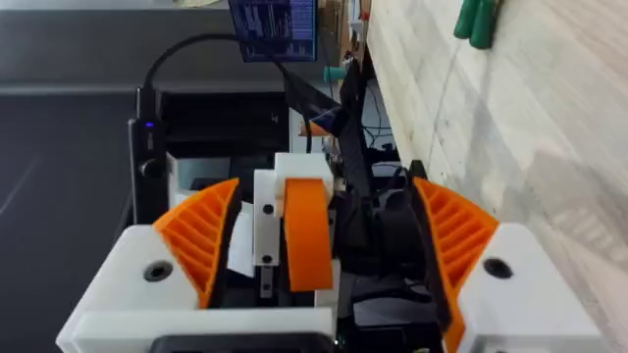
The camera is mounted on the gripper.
Tell me the distance from the viewpoint to point (120,179). Report lengths in feet. Number only. 9.6
I'm checking: point (519,91) further than 0.37 ft from the camera? Write 1 for yes and 0 for no. 1
What's the distance to the dark green vegetable near (479,22) from the camera position (feet)? Number only. 0.9
What is the Euclidean distance between the dark green vegetable near (479,22) and point (606,228) (feet)? Number only. 0.6
Is point (192,54) at a shallower depth than point (392,232)? Write 1 for yes and 0 for no. 0
how far away is point (78,297) from the camera in this shot
Report lengths in feet. Number only. 7.7
Calculate the distance from point (192,54) to point (392,232). Report lengths in feet. Number only. 11.0
What is the depth value of point (606,228) (feet)? Number only. 0.6
